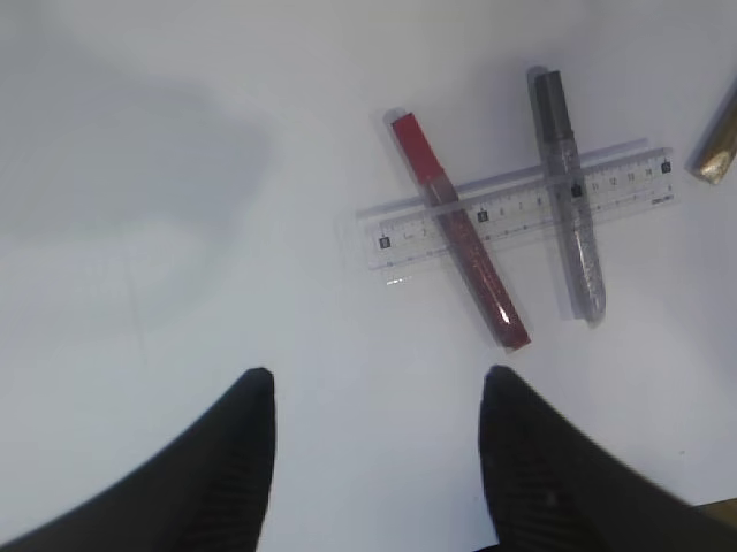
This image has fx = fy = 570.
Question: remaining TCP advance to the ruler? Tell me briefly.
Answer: Close to 17.2 cm.

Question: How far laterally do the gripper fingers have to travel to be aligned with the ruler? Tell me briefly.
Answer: Approximately 6.7 cm right.

